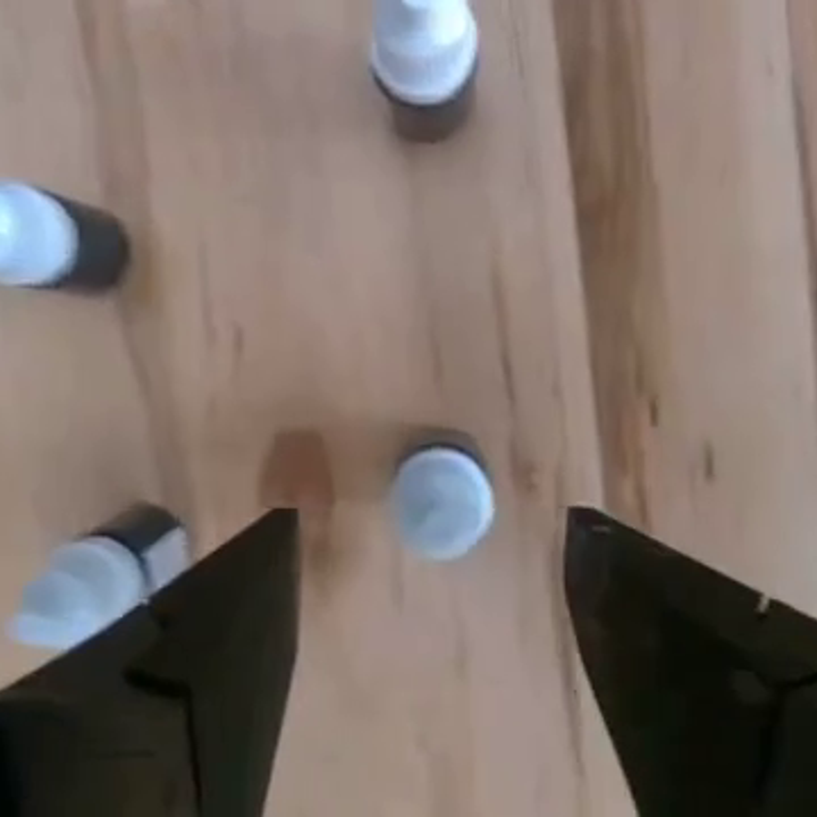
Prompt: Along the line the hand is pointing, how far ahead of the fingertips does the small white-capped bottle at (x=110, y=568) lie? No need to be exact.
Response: 0.02 metres.

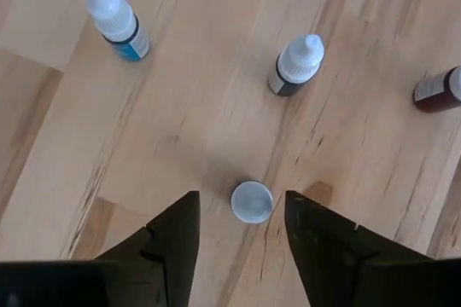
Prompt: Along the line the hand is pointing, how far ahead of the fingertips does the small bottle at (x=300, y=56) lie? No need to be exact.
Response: 0.02 metres.

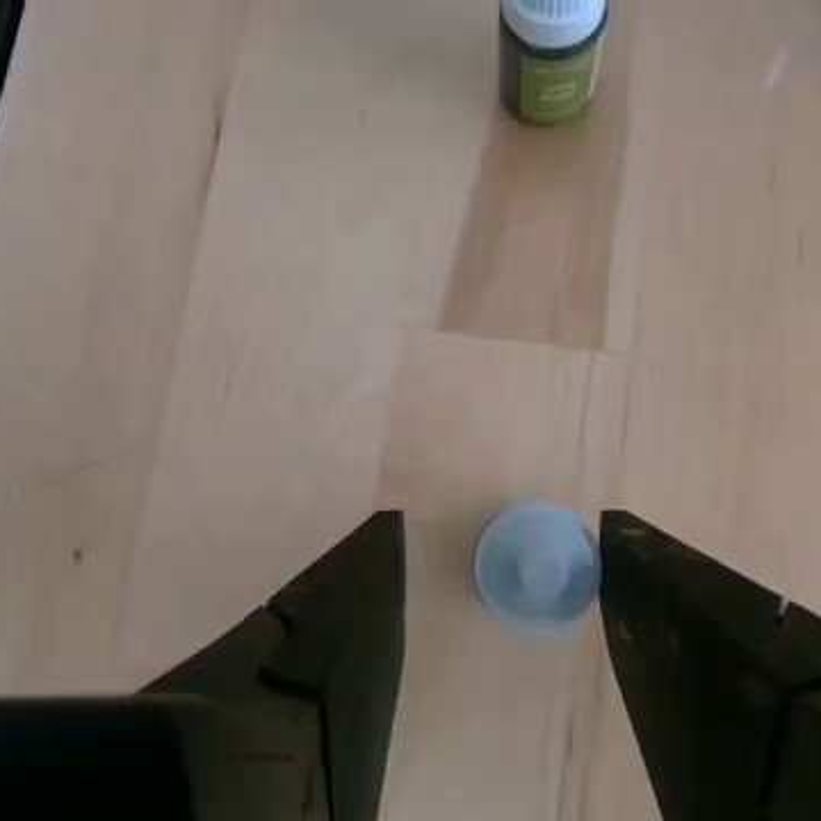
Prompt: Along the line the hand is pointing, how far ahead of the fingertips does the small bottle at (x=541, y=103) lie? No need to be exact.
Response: 0.06 metres.

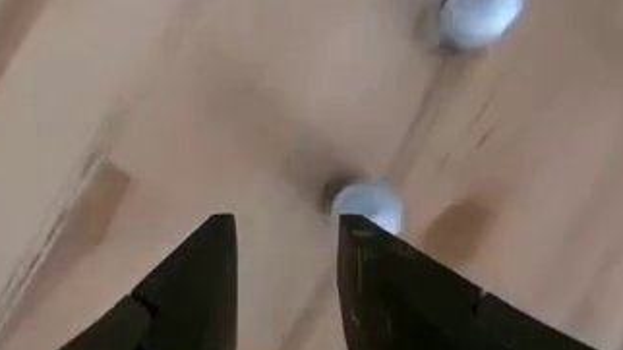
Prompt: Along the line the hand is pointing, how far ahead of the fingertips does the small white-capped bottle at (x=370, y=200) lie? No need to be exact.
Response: 0.05 metres.

